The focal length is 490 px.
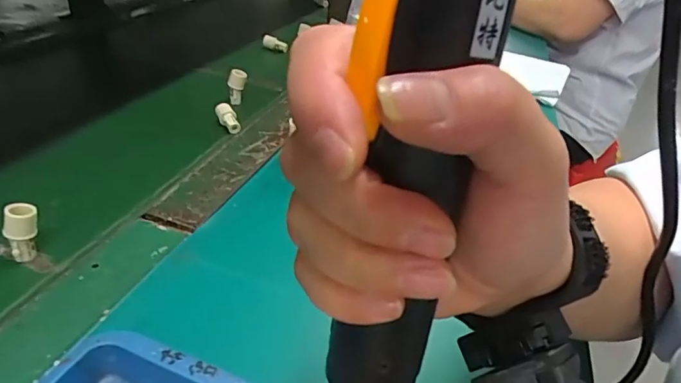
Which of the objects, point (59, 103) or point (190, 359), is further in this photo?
point (59, 103)

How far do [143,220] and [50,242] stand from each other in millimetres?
67

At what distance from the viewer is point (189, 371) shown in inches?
10.32

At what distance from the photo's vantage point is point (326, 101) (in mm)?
119

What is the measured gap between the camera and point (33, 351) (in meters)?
0.28

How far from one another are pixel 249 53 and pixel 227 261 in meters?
0.51

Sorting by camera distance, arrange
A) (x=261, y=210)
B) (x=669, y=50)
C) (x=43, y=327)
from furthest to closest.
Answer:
(x=261, y=210) > (x=43, y=327) > (x=669, y=50)

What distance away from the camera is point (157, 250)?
368 mm

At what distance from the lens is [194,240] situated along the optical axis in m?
0.38

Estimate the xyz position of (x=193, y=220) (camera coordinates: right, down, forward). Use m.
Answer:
(-0.120, 0.023, 0.401)

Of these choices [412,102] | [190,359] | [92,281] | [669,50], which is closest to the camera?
[412,102]

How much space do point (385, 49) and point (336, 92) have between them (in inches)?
0.61

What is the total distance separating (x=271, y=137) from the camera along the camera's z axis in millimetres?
536

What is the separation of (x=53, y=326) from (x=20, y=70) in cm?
57.2

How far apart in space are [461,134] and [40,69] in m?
0.81

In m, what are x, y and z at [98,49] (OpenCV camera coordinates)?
(-0.411, -0.242, 0.836)

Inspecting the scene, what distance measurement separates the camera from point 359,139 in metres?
0.12

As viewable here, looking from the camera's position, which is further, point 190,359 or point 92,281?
point 92,281

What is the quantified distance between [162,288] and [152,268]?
0.02 m

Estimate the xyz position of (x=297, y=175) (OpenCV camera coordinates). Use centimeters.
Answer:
(-1.3, -0.5, 14.2)

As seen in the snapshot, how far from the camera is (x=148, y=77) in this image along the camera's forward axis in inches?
34.49

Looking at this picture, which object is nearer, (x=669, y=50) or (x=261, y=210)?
(x=669, y=50)

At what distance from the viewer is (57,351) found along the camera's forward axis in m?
0.29
